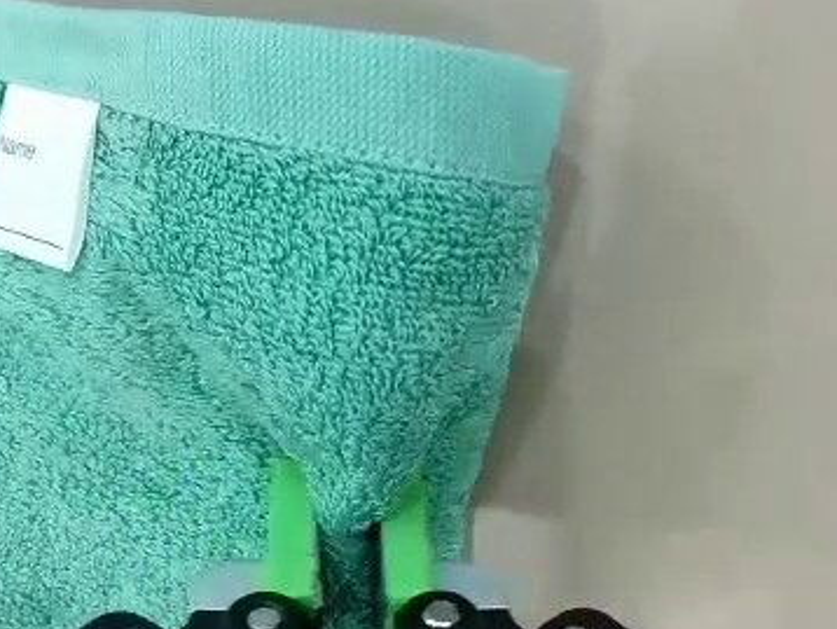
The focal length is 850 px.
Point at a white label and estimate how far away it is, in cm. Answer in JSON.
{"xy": [43, 176], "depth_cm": 14.5}
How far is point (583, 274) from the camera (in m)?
0.15
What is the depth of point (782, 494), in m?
0.14
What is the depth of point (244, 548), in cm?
14.6
